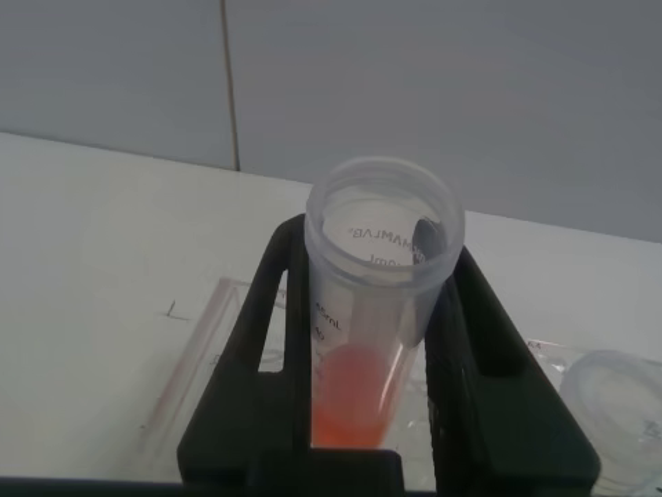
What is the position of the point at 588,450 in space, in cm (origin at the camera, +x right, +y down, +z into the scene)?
(3.8, 3.0, 6.6)

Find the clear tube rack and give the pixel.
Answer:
(199, 362)

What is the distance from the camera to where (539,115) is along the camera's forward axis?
0.299 meters

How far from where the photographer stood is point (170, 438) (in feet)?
0.705

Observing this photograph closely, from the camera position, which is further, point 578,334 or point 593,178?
point 593,178

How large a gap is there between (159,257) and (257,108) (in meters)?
0.131

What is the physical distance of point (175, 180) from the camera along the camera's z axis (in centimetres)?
36.6

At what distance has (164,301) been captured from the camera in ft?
0.903

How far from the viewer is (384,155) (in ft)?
1.119

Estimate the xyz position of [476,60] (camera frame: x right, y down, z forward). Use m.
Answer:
(0.092, -0.119, 0.284)

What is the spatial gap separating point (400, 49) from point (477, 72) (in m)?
0.052

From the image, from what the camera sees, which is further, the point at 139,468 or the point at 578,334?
the point at 578,334

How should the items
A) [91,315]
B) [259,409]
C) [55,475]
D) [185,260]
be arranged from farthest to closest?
[185,260], [91,315], [55,475], [259,409]

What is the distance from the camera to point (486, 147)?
32.1 cm

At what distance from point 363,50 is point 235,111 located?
0.355 feet

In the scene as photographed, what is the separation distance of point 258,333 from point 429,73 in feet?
0.846

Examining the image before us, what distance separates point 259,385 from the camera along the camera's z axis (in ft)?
0.249

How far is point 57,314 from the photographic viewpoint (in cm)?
26.3
